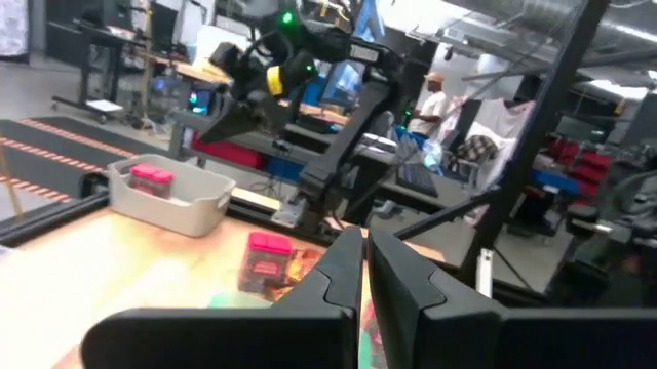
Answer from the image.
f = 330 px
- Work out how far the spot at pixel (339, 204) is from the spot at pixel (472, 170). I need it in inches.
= 161.4
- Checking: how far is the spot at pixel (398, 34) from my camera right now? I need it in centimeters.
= 465.1
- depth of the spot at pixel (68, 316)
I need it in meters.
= 0.363
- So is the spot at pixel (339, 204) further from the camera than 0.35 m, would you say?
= Yes
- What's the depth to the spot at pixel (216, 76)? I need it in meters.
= 2.184
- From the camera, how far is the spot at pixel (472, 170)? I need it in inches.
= 172.5
